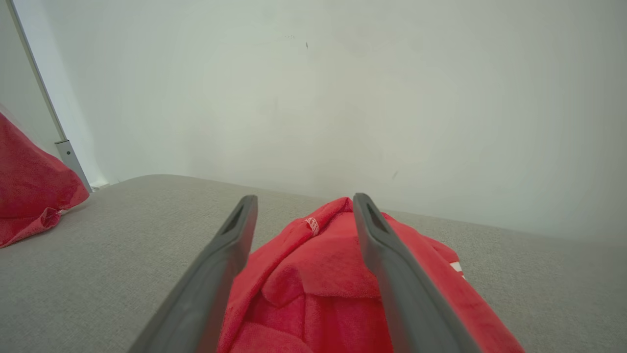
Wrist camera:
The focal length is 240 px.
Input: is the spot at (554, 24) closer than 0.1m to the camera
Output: no
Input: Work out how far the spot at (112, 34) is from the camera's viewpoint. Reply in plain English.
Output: It's roughly 0.668m from the lens.
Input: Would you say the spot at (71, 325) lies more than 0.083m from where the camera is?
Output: yes
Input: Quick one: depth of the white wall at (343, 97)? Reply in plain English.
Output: 0.482m, roughly.
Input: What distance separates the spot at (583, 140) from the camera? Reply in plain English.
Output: 0.358m or so.
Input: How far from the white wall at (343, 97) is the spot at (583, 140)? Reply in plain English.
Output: Close to 0.399m.
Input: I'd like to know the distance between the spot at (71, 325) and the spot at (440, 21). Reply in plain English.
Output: About 0.582m apart.
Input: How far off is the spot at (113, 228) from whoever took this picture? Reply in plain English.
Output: It's about 0.289m away.
